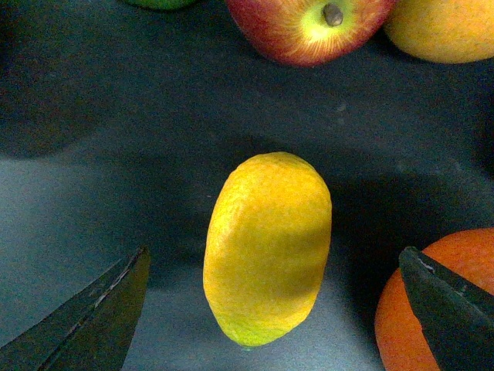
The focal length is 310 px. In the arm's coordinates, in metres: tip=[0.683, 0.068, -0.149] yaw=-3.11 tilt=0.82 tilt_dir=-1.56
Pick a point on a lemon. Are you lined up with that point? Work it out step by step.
Lemon: pixel (266, 247)
Spot straight below the gripper: (267, 260)
Error right in the image ≈ 0.000 m
Error up in the image ≈ 0.004 m
Image right, in the arm's axes = (cos(yaw), sin(yaw)) = (cos(-3.11), sin(-3.11)) = (-1.000, -0.032)
Image up, in the arm's axes = (-sin(yaw), cos(yaw)) = (0.032, -1.000)
Move = error right × image right + error up × image up = 0.000 × (-1.000, -0.032) + 0.004 × (0.032, -1.000) = (0.000, -0.004) m
Target = tip + move = (0.683, 0.068) + (0.000, -0.004) = (0.683, 0.064) m
Length of the move = √(0.000² + (-0.004)²) = 0.004 m
Lined up (within 0.02 m)? 0.004 < 0.02, so yes
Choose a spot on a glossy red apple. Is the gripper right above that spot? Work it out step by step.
Glossy red apple: pixel (309, 26)
Spot straight below the gripper: (267, 260)
Error right in the image ≈ 0.017 m
Error up in the image ≈ 0.096 m
Image right, in the arm's axes = (cos(yaw), sin(yaw)) = (cos(-3.11), sin(-3.11)) = (-1.000, -0.032)
Image up, in the arm's axes = (-sin(yaw), cos(yaw)) = (0.032, -1.000)
Move = error right × image right + error up × image up = 0.017 × (-1.000, -0.032) + 0.096 × (0.032, -1.000) = (-0.014, -0.097) m
Target = tip + move = (0.683, 0.068) + (-0.014, -0.097) = (0.669, -0.029) m
Length of the move = √((-0.014)² + (-0.097)²) = 0.098 m
Lined up (within 0.02 m)? 0.098 ≥ 0.02, so no
